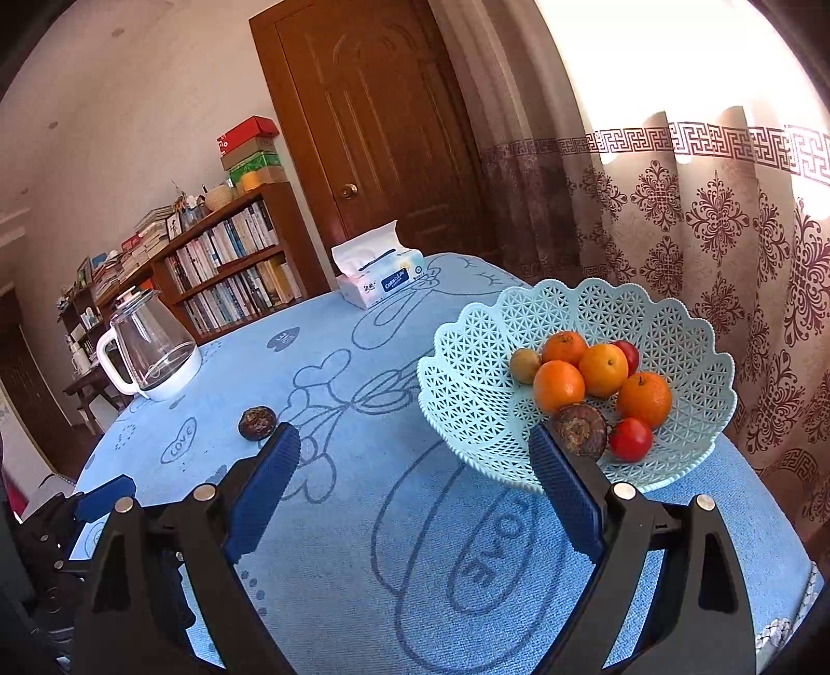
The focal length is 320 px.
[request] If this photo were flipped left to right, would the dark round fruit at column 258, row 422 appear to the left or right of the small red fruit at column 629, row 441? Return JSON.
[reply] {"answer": "right"}
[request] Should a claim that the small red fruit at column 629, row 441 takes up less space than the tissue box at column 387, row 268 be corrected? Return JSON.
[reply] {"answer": "no"}
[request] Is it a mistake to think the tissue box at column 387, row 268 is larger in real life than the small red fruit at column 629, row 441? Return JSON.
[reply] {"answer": "no"}
